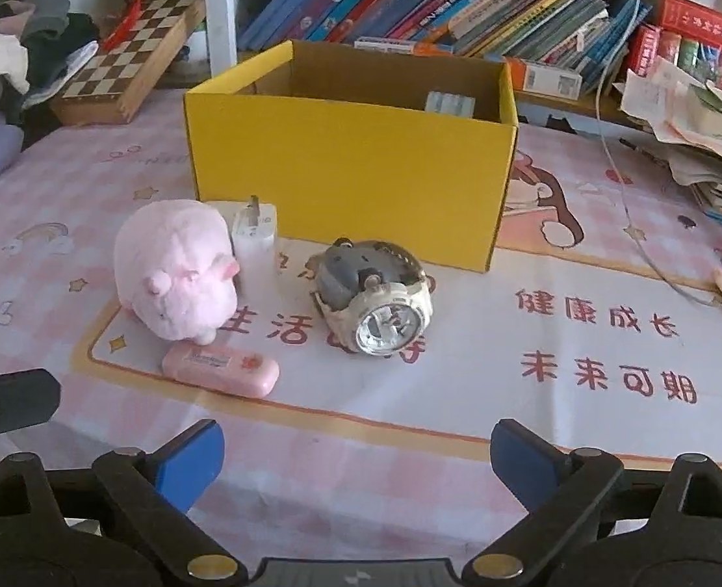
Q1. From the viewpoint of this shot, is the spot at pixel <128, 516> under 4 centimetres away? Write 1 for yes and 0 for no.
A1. 0

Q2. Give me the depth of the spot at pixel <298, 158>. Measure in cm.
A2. The camera is 33.4 centimetres from the spot at pixel <298, 158>.

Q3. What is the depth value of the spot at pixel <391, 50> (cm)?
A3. Looks like 64.9 centimetres.

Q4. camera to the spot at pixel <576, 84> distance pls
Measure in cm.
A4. Around 61.8 centimetres.

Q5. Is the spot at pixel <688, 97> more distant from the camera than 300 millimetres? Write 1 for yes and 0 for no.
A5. 1

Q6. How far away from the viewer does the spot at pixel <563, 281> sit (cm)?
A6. I'd say 35.9 centimetres.

